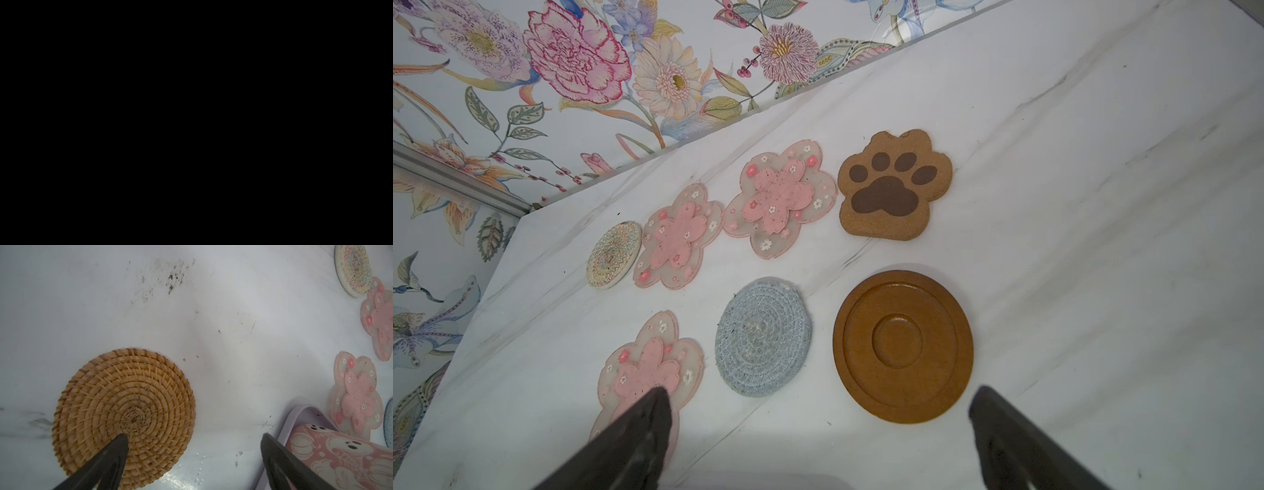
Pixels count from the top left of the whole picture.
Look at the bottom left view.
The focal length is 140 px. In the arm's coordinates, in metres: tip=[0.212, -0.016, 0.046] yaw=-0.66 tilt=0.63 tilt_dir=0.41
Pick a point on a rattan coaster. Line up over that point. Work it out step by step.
Rattan coaster: pixel (124, 412)
Where the gripper would land: (180, 426)
Gap right in the image ≈ -0.047 m
Gap up in the image ≈ 0.015 m
Image right, in the arm's axes = (cos(yaw), sin(yaw)) = (cos(-0.66), sin(-0.66)) = (0.790, -0.613)
Image up, in the arm's axes = (-sin(yaw), cos(yaw)) = (0.613, 0.790)
Move = gap right · image right + gap up · image up = -0.047 · (0.790, -0.613) + 0.015 · (0.613, 0.790) = (-0.028, 0.041) m
Target = tip + move = (0.212, -0.016) + (-0.028, 0.041) = (0.184, 0.025) m
Length of the move = √((-0.028)² + 0.041²) = 0.050 m
Lined up already (within 0.02 m)? 0.050 ≥ 0.02, so no
